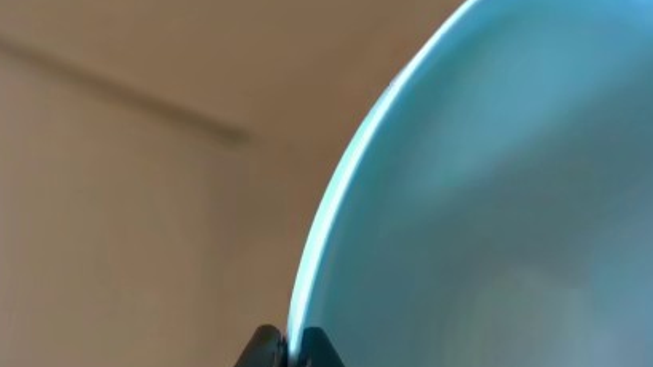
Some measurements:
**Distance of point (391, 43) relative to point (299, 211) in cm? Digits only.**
23.5

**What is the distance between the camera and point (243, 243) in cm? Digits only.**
76.7

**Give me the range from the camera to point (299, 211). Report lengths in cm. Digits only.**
66.5

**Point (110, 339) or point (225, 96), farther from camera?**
point (225, 96)

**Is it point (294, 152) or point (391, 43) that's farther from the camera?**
point (294, 152)

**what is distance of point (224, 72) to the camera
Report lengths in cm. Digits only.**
75.8

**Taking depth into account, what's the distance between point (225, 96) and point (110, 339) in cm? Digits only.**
39.7

